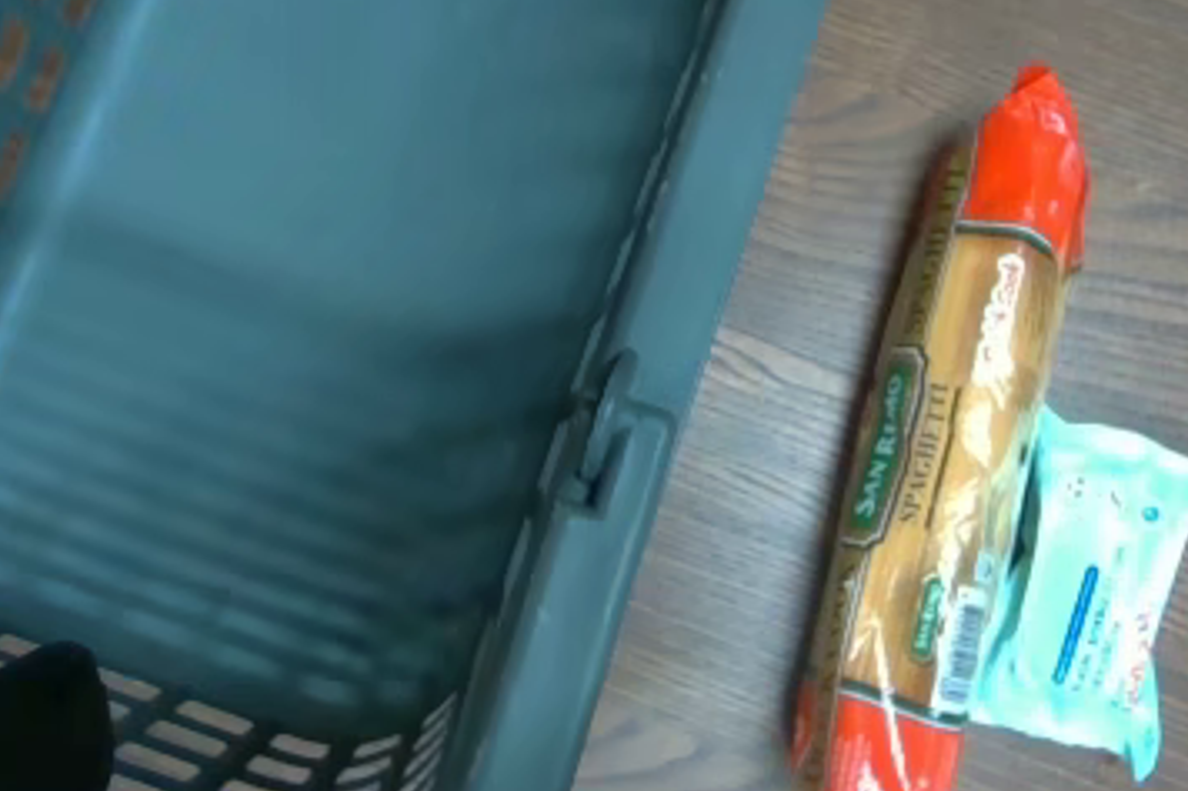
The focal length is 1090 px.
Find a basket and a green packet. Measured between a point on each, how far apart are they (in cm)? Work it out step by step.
Basket: pixel (201, 65), depth ~ 44.1 cm
Green packet: pixel (1119, 498), depth ~ 42.4 cm
Offset across the image ~ 40.7 cm
Depth offset = 44.1 - 42.4 = 1.7 cm
Total distance = sqrt(offset across the image**2 + depth offset**2) = sqrt(40.7**2 + 1.7**2) = 40.7 cm
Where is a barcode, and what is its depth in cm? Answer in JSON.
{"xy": [972, 605], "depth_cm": 39.0}
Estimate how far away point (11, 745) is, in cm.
7.9
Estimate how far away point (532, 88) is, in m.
0.45
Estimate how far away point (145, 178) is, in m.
0.43
